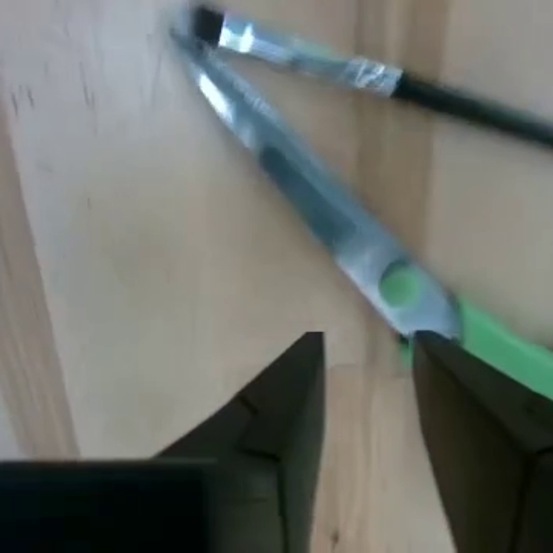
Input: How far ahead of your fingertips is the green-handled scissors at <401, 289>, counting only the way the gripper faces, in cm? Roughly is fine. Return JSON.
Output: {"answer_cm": 3}
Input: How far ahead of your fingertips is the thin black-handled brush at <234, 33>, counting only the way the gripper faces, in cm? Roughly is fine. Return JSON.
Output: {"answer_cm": 3}
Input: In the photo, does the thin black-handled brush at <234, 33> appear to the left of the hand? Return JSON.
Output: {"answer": true}
